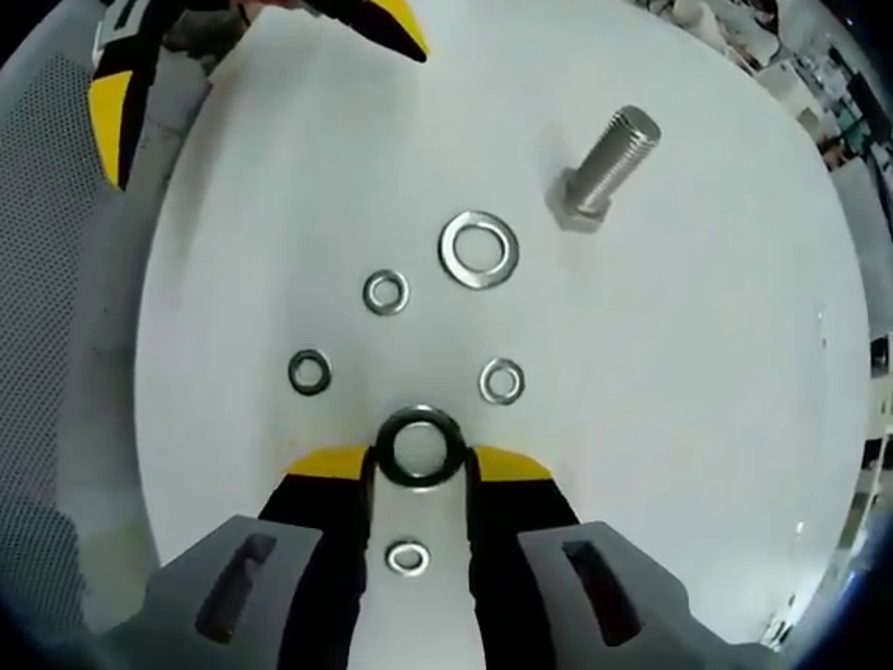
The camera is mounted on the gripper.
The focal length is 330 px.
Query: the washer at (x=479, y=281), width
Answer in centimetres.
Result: Around 3.6 cm across.
